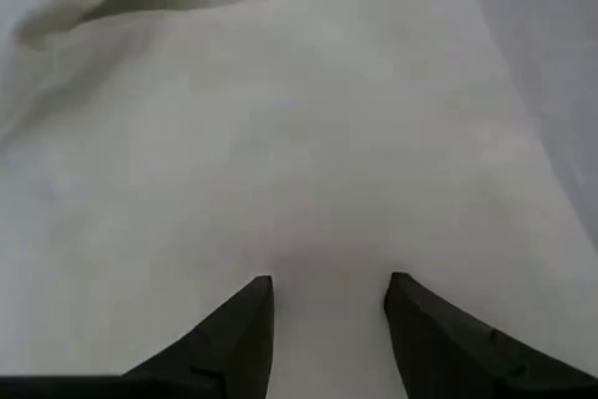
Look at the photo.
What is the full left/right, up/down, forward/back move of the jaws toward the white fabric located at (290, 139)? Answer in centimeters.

1.1 left, 3.8 up and 2.1 forward

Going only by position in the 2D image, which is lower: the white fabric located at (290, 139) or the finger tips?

the finger tips

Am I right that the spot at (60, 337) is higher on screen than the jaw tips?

no

